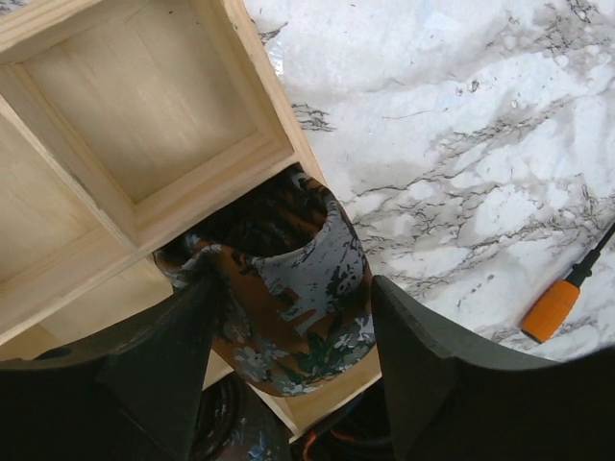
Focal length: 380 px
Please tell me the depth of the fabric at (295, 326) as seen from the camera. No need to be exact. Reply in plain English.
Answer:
From the viewpoint of this photo, the fabric at (295, 326) is 132 millimetres away.
